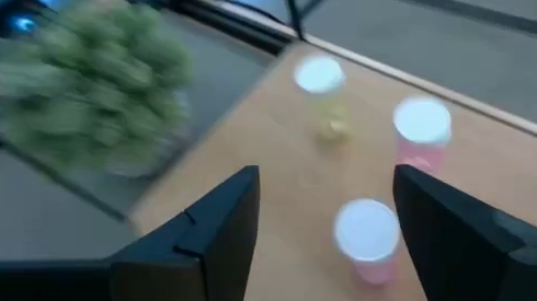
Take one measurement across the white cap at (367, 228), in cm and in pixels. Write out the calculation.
True size ≈ 2.6 cm
Opposite edges: (367, 199), (367, 262)
Size in pixels = 262 - 199 = 63 px
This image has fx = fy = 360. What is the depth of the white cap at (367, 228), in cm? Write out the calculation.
Depth = focal length · true size / size in pixels = 360 · 2.6 / 63 = 14.9 cm
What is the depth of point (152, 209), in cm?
25.1
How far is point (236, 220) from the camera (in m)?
0.075
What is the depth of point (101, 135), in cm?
23.5
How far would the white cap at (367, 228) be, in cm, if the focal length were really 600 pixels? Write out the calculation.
Depth = focal length · true size / size in pixels = 600 · 2.6 / 63 = 24.8 cm
